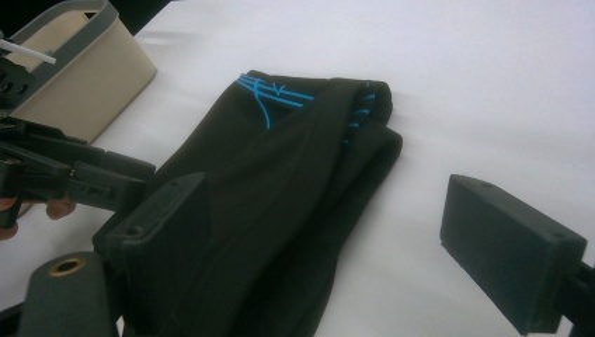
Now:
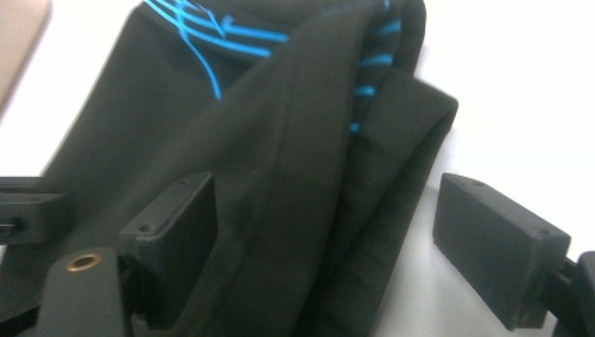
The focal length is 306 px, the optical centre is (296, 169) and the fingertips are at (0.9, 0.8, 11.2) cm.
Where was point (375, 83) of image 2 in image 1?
[359, 121]
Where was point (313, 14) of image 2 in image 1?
[330, 87]
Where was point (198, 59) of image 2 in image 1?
[261, 108]
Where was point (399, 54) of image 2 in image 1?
[374, 110]
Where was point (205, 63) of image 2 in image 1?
[264, 110]
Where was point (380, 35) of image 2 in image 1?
[363, 99]
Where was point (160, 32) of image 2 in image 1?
[242, 95]
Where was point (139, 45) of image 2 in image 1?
[229, 101]
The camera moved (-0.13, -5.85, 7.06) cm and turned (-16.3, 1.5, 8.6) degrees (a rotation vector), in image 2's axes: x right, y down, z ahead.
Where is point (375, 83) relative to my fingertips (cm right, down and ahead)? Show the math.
In image 1: (359, 121)
Lens distortion: small
Without the rotation = (359, 121) rotated by (16.3, -1.5, -8.6) degrees = (341, 16)
Parallax in y = 16 - 83 = -67 px
Pixels from centre = 16 - 169 = -153 px
Depth = (focal length * move down - pixels from centre * move ahead) / parallax = (306 * (-5.85) - (-153) * 7.06) / (-67) = (-1790.1 - (-1080.18)) / (-67) = -709.92 / (-67) = 10.6 cm
Right of the camera = (x - centre x) * depth / focal length = (375 - 296) * 10.6 / 306 = 2.7 cm
Down from the camera = (y - centre y) * depth / focal length = (83 - 169) * 10.6 / 306 = -3.0 cm
Offset = (right, down, depth) - fingertips = (2.7, -3.0, 10.6) - (0.9, 0.8, 11.2) = (1.8, -3.8, -0.6) cm
Between the fingers? no
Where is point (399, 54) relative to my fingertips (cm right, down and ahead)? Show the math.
In image 1: (374, 110)
Lens distortion: small
Without the rotation = (374, 110) rotated by (16.3, -1.5, -8.6) degrees = (356, 1)
Parallax in y = 1 - 54 = -53 px
Pixels from centre = 1 - 169 = -168 px
Depth = (focal length * move down - pixels from centre * move ahead) / parallax = (306 * (-5.85) - (-168) * 7.06) / (-53) = (-1790.1 - (-1186.08)) / (-53) = -604.02 / (-53) = 11.4 cm
Right of the camera = (x - centre x) * depth / focal length = (399 - 296) * 11.4 / 306 = 3.8 cm
Down from the camera = (y - centre y) * depth / focal length = (54 - 169) * 11.4 / 306 = -4.3 cm
Offset = (right, down, depth) - fingertips = (3.8, -4.3, 11.4) - (0.9, 0.8, 11.2) = (2.9, -5.1, 0.2) cm
Between the fingers? no
